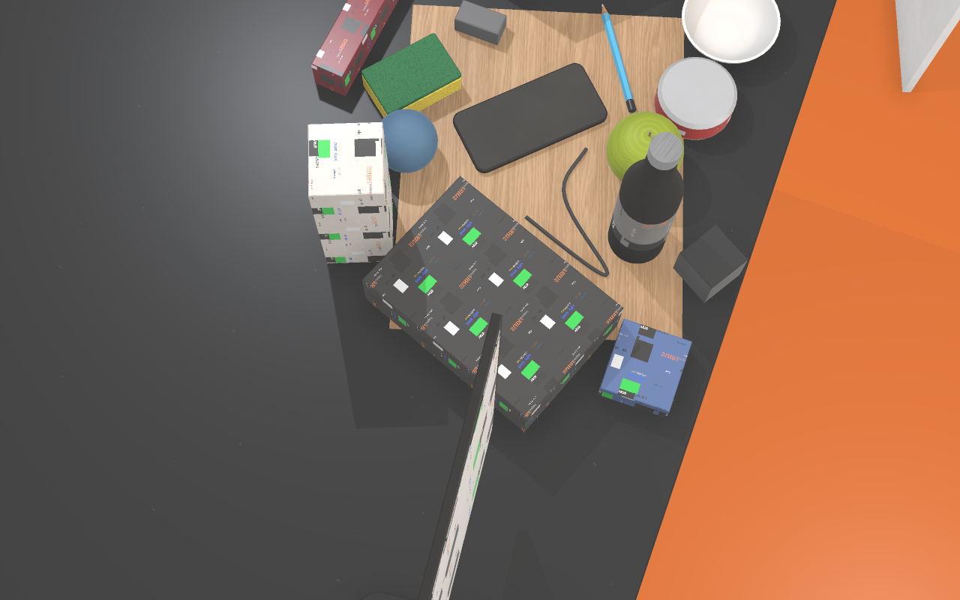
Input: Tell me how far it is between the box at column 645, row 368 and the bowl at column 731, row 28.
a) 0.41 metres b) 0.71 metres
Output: a
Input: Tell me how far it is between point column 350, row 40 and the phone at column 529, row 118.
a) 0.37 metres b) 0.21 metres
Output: b
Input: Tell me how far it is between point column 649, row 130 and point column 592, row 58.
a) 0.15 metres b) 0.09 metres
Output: a
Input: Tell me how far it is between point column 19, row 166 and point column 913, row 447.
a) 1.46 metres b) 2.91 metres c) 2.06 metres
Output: a
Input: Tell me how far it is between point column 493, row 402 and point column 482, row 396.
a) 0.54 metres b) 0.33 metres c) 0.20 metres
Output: c
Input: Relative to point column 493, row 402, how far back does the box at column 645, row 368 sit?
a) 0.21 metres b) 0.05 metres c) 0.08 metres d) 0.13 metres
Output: a
